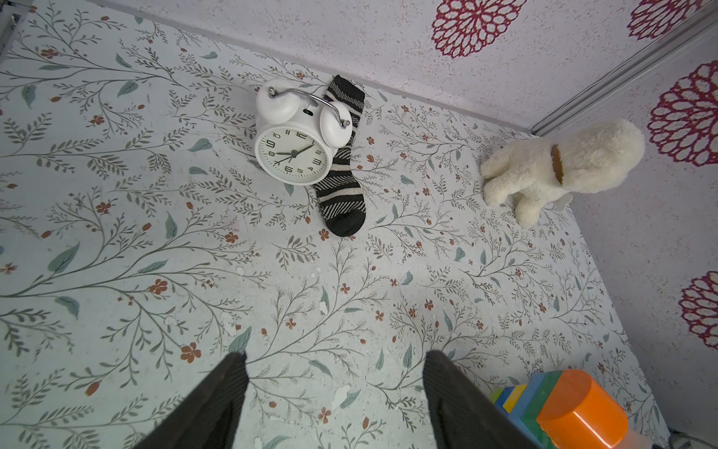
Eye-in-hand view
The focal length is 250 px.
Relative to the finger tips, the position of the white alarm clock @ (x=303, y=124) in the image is higher.
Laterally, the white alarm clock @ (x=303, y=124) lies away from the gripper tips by 4.4 cm to the left.
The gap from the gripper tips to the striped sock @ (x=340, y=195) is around 30.9 cm.
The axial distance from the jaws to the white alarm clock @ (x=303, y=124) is 24.1 cm.
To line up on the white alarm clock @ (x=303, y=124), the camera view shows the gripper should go up.
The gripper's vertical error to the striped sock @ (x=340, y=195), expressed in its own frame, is 5.3 cm down.
